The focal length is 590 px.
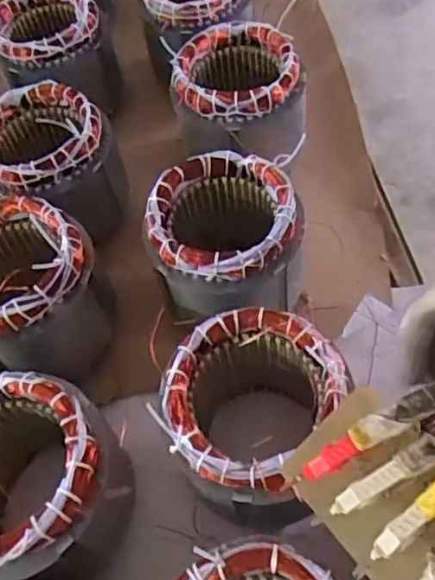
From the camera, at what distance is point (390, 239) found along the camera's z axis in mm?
705

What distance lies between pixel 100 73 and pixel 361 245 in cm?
42.6

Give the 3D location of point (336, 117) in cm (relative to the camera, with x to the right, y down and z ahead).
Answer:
(16.2, -23.5, 78.7)

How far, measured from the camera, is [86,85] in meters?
0.801

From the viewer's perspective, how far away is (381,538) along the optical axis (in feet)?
1.051

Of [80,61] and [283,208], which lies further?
[80,61]

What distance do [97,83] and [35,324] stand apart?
41.4 cm

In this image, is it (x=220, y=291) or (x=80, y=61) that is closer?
(x=220, y=291)

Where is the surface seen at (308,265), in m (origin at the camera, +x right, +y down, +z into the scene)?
(0.105, -0.030, 0.683)

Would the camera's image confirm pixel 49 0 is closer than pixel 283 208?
No

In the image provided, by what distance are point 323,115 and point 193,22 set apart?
212 mm

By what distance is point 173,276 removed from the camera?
1.824 feet

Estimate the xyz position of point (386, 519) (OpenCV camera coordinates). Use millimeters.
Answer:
(92, 123, 333)

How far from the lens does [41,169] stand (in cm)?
60.9

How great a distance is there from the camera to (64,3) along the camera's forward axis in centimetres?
78.8

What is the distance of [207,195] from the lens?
2.045 feet

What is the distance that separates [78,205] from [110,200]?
0.138ft

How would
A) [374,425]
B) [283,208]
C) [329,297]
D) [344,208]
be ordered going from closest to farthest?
[374,425]
[283,208]
[329,297]
[344,208]

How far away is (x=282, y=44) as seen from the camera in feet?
2.229

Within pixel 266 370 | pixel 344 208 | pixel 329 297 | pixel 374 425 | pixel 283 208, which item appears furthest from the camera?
pixel 344 208

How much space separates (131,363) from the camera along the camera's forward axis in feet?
2.203

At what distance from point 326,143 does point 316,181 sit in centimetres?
6.0

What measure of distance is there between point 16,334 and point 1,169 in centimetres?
18.5
